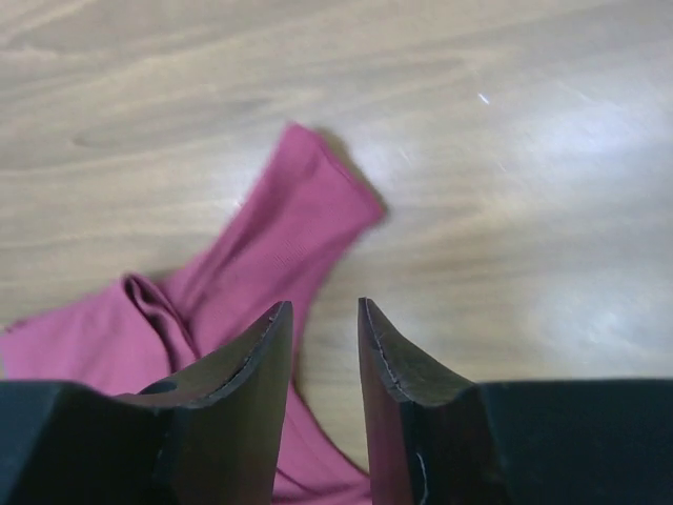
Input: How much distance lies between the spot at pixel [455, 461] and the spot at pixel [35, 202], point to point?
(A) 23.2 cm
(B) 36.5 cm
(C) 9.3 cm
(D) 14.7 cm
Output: (B) 36.5 cm
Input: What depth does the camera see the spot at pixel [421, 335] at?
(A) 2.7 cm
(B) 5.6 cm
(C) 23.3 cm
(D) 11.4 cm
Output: (C) 23.3 cm
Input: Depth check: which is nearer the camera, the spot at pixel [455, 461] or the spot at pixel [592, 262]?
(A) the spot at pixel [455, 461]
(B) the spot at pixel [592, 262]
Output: (A) the spot at pixel [455, 461]
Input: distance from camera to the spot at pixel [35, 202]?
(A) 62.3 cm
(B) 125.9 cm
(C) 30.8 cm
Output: (C) 30.8 cm
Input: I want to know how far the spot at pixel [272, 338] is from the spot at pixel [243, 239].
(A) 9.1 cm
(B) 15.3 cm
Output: (B) 15.3 cm
